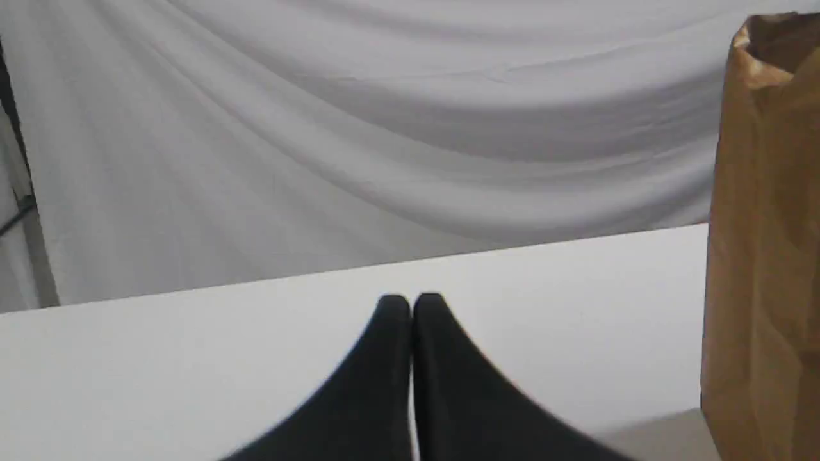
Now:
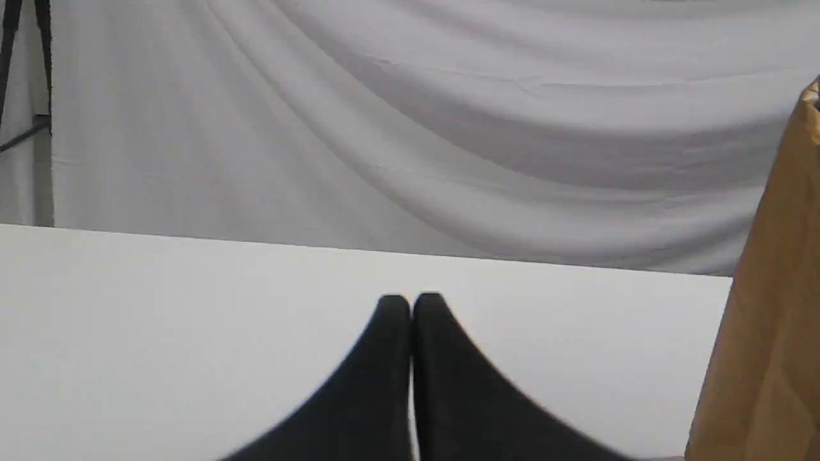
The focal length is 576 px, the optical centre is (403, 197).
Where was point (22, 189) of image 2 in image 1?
[22, 273]
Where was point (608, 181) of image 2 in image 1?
[591, 150]
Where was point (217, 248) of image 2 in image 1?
[216, 295]
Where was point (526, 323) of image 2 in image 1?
[528, 309]
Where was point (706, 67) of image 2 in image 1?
[663, 21]
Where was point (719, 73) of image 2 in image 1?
[676, 24]
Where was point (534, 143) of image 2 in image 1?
[511, 127]
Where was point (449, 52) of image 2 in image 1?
[410, 57]
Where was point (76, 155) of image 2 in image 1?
[67, 229]
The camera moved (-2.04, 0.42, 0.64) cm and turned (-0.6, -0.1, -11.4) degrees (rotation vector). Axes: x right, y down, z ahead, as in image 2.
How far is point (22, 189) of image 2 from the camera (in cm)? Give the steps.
Match in image 1: (22, 273)
Lens distortion: small
Without the rotation = (22, 273) rotated by (0.6, 0.1, 11.4) degrees = (17, 190)
Parallax in x = 17 − 22 = -5 px, too small to triangulate
Estimated depth ≈ 163.6 cm
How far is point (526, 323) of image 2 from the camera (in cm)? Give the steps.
Match in image 1: (528, 309)
Lens distortion: small
Without the rotation = (528, 309) rotated by (0.6, 0.1, 11.4) degrees = (505, 325)
Parallax in x = 505 − 526 = -21 px
Pixels from centre = 505 − 403 = 102 px
Depth = (focal length × move right − pixels from centre × move ahead) ÷ parallax = (576 × (-2.04) − 102 × 0.64) ÷ (-21) = (-1175.04 − 65.28) ÷ (-21) = -1240.32 ÷ (-21) = 59.1 cm
